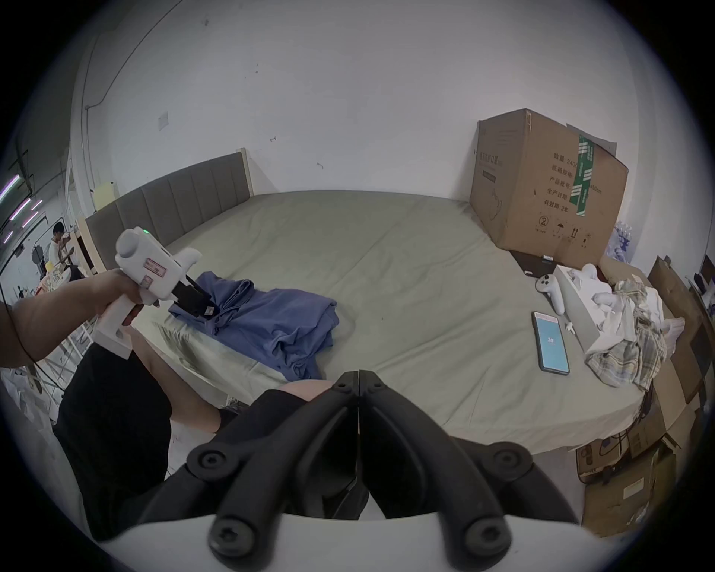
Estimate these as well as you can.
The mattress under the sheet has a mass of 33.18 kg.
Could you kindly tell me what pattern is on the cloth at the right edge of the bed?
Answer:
It has a plaid pattern of crossing lines.
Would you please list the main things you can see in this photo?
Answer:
There is a bed with a grey headboard, some blue fabric, a cardboard box, a phone, a plaid cloth, a person's arm and legs, and gripper devices.
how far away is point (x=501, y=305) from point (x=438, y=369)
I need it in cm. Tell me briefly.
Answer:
Looks like 24.8cm.
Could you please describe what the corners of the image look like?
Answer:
Dark and rounded off
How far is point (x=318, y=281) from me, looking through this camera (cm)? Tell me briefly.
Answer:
The camera is 50.0cm from point (x=318, y=281).
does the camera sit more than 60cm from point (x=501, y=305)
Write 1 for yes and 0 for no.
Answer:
0
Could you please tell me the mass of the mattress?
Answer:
33.18 kg
